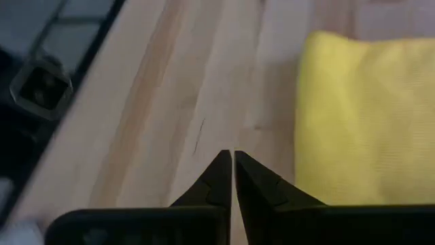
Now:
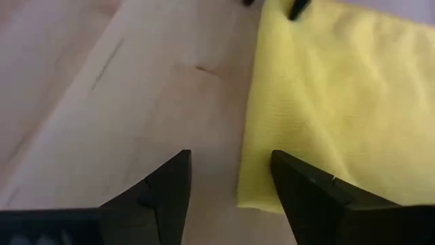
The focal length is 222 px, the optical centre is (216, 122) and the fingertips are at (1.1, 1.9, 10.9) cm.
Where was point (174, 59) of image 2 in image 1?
[239, 124]
